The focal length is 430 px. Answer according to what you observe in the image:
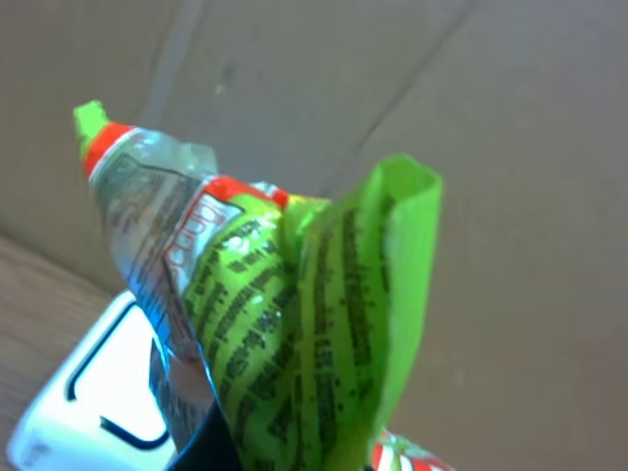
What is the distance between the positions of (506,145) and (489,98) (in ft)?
0.105

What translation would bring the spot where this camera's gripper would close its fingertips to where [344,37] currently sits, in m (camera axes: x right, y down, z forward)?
(0.027, -0.147, 0.148)

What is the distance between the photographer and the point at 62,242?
364mm

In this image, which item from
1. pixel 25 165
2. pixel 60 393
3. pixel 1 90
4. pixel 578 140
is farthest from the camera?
pixel 25 165

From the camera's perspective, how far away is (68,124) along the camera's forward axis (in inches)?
11.61

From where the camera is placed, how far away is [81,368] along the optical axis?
24.6 cm

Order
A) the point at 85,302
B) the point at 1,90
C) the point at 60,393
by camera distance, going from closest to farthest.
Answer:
the point at 60,393 < the point at 1,90 < the point at 85,302

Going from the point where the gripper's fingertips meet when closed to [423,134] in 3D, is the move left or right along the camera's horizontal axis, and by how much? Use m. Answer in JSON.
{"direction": "right", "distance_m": 0.076}

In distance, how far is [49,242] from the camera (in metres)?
0.365

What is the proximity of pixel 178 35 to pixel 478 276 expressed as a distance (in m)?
0.263

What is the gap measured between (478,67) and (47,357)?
35.4cm

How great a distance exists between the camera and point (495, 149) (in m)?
0.269

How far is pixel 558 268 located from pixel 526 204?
2.34 inches

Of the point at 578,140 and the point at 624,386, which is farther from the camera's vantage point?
the point at 624,386

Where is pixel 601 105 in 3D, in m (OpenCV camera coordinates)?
(0.157, -0.072, 0.249)

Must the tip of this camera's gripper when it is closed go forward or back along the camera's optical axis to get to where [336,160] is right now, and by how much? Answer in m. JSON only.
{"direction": "forward", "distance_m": 0.191}

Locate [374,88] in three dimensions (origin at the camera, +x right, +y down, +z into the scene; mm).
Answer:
(35, -87, 256)

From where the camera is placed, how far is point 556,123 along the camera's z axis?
0.841ft

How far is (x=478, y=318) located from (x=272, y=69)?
0.798 ft

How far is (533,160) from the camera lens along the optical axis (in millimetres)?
270

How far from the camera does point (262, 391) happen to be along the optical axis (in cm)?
6.9

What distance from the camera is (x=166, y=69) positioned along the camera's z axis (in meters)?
0.264

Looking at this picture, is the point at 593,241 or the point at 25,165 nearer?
the point at 593,241

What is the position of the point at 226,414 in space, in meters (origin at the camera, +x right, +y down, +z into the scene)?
(-0.015, 0.030, 0.070)

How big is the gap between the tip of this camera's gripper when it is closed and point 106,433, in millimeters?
199

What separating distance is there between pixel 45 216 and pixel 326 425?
37.5cm

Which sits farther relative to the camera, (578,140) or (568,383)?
(568,383)
